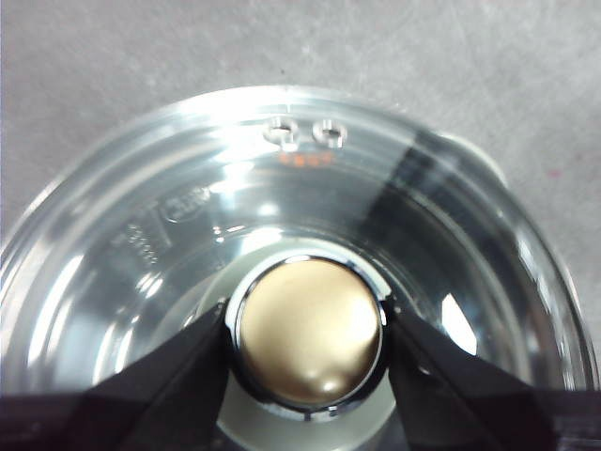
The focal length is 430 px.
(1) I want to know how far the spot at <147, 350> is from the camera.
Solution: 19.1 cm
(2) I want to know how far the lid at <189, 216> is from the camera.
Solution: 19.1 cm
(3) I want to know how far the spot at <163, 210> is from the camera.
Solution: 18.4 cm
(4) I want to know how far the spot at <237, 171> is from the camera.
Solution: 19.0 cm
